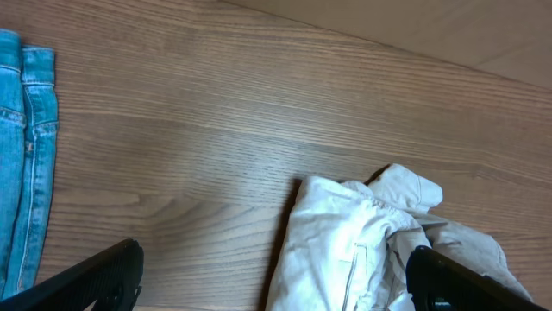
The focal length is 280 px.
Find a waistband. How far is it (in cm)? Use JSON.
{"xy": [39, 55], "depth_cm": 29.6}
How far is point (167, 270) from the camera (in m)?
0.322
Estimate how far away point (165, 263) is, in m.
0.322
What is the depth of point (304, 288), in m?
0.303
